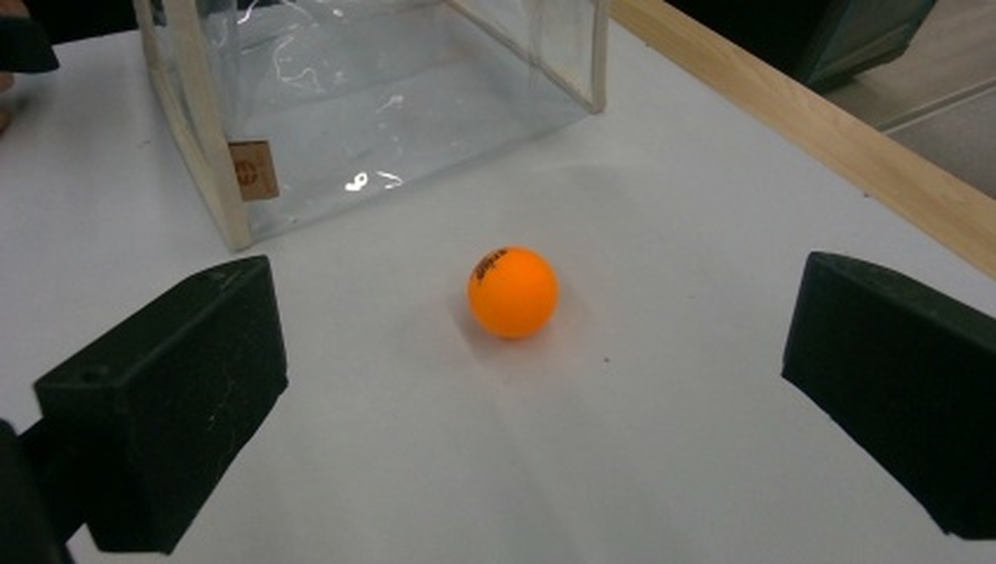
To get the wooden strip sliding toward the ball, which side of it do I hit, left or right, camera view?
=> right
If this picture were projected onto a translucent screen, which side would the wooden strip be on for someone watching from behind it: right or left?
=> left
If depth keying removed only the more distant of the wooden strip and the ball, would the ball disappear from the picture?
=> no
